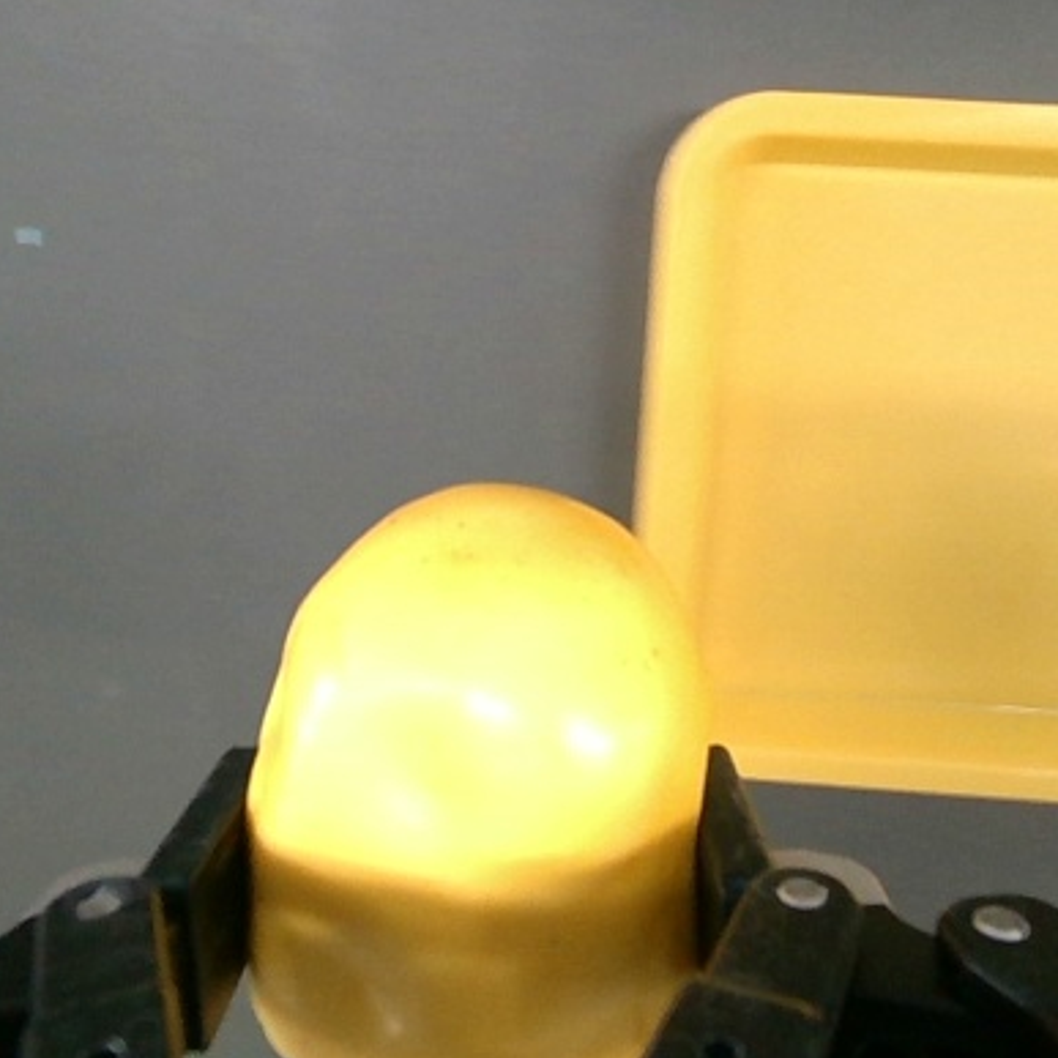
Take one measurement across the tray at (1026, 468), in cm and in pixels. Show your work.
True span ~ 26.1 cm
Edges: (1017, 798), (1051, 107)
Span in the image = sqrt((1051 - 1017)**2 + (798 - 107)**2) = 692 px
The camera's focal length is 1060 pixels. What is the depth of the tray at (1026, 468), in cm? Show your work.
Depth = focal length * true span / span in the image = 1060 * 26.1 / 692 = 40.0 cm
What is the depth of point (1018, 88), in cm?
37.7
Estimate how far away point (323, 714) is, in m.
0.13
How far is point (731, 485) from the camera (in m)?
0.42
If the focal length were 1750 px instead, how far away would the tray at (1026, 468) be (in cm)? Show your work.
Depth = focal length * true span / span in the image = 1750 * 26.1 / 692 = 66.0 cm
